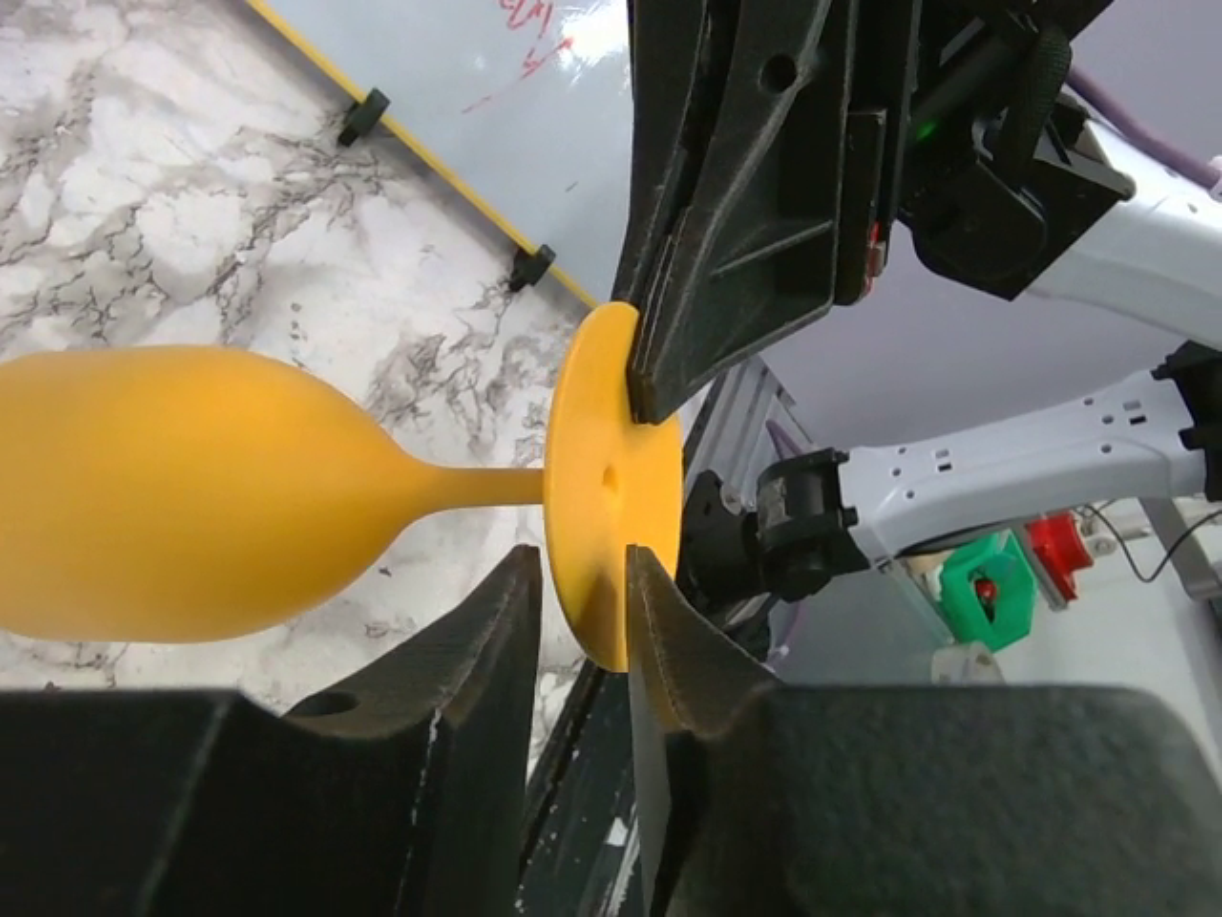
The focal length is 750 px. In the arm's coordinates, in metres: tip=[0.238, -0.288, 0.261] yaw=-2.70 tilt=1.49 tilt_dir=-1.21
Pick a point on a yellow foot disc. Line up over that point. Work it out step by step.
Yellow foot disc: pixel (613, 469)
Spot straight below the gripper: (583, 562)
Error right in the picture: about 0.001 m
Error up in the picture: about 0.018 m
Picture right, in the arm's axes = (cos(yaw), sin(yaw)) = (cos(-2.70), sin(-2.70)) = (-0.904, -0.427)
Picture up, in the arm's axes = (-sin(yaw), cos(yaw)) = (0.427, -0.904)
Move = error right * picture right + error up * picture up = 0.001 * (-0.904, -0.427) + 0.018 * (0.427, -0.904) = (0.007, -0.017) m
Target = tip + move = (0.238, -0.288) + (0.007, -0.017) = (0.245, -0.305) m
Distance to move = sqrt(0.007^2 + (-0.017)^2) = 0.018 m
Already lined up (within 0.02 m)? 0.018 < 0.02, so yes
